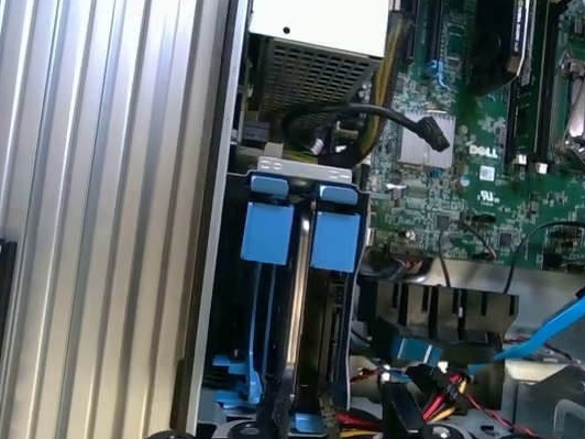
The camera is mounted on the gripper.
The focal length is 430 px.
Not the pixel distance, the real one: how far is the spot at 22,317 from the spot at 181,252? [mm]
127
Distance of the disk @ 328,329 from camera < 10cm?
nope
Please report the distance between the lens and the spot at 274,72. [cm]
22.8
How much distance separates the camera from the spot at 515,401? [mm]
271
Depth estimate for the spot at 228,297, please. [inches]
9.1
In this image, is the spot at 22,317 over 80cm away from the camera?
nope
